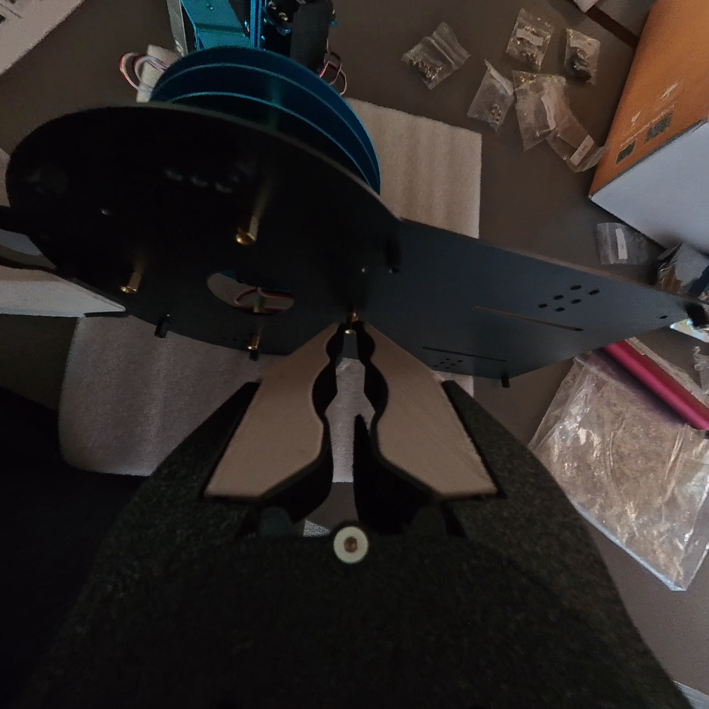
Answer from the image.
Camera distance of pixel (376, 120)? No need to be exact.
Answer:
26 cm
Camera distance of the orange box located at (660, 115)? No need to be exact.
Answer:
25 cm
Camera distance of pixel (127, 344)? No need to be exact.
Answer:
20 cm
Camera distance of pixel (351, 13)? No need to be exact.
Answer:
27 cm
Camera distance of pixel (3, 575)? No need to be exact.
Answer:
16 cm
Camera distance of pixel (236, 11)? No need to be exact.
Answer:
18 cm
depth from camera for pixel (620, 153)
No need to be exact.
Answer:
27 cm
